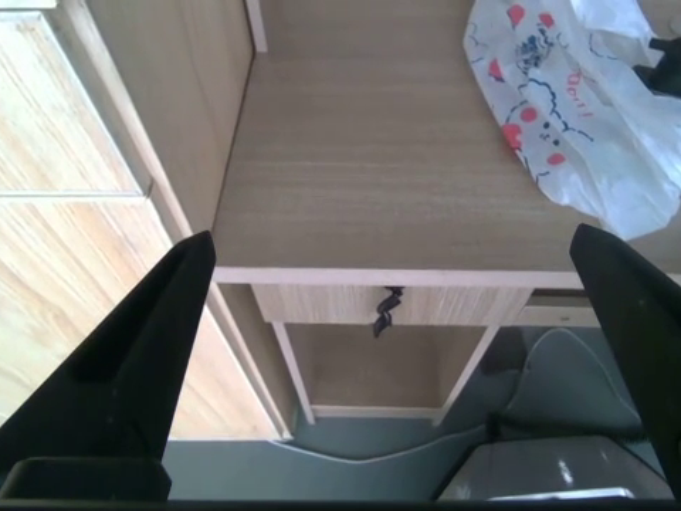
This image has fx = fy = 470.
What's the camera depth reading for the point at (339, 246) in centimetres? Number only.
42.9
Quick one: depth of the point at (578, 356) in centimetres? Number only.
108.0
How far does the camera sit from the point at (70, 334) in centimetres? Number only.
51.2
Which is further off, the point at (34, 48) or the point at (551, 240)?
point at (551, 240)
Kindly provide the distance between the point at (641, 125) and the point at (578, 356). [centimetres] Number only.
84.7
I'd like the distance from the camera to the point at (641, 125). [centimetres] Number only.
36.7
